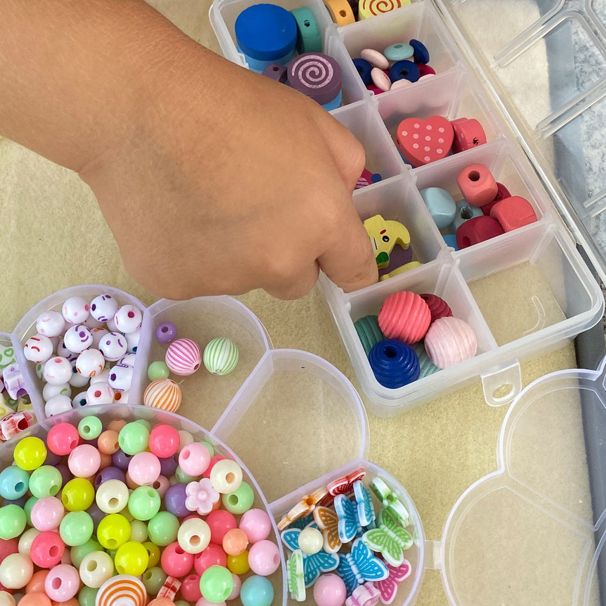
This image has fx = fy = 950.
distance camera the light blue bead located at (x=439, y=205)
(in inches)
Roughly 11.0 in.
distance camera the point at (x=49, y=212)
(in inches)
Roughly 11.8 in.
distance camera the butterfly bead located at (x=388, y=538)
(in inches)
Roughly 9.5 in.
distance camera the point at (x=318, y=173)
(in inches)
Roughly 7.9 in.
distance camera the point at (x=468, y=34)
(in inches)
Roughly 11.7 in.
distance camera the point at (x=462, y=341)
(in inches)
Roughly 10.1 in.
